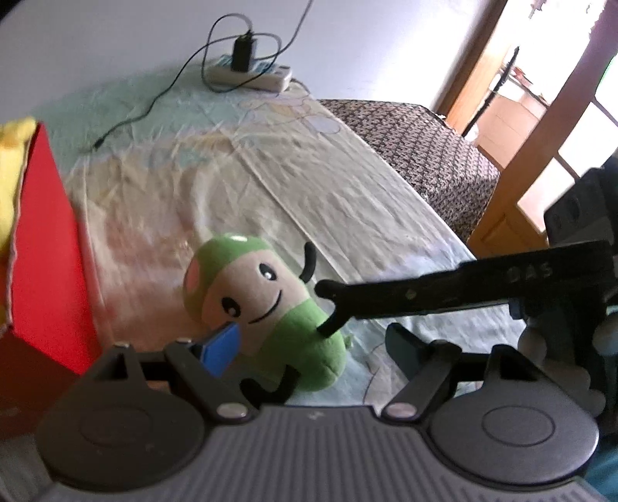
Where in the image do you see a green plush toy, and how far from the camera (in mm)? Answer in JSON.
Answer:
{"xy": [267, 305], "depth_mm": 163}

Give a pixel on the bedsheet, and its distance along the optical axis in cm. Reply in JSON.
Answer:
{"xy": [309, 174], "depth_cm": 35.6}

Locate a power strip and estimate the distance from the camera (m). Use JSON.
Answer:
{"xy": [251, 73], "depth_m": 0.451}

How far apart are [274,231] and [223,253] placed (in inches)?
4.78

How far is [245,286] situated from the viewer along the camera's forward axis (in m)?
0.16

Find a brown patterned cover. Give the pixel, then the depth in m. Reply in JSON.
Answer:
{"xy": [417, 155], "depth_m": 0.757}

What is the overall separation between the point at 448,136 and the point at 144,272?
1.07 metres

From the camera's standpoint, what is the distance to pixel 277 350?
161mm

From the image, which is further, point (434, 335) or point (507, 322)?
point (507, 322)

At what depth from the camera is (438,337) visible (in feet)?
0.86

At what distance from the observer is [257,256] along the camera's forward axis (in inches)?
6.87

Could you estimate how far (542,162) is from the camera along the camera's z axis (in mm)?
945

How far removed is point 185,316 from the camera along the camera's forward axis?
8.33 inches

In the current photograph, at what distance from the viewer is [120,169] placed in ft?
0.92

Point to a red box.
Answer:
(46, 251)

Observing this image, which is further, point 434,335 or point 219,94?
point 219,94

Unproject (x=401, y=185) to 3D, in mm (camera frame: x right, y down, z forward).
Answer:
(121, -105, 401)

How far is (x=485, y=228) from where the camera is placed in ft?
4.29

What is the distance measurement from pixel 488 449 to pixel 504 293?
0.07 meters

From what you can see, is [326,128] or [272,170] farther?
[326,128]

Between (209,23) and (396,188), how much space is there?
0.53m

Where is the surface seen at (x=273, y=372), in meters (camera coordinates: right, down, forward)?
(-0.027, 0.069, 0.165)
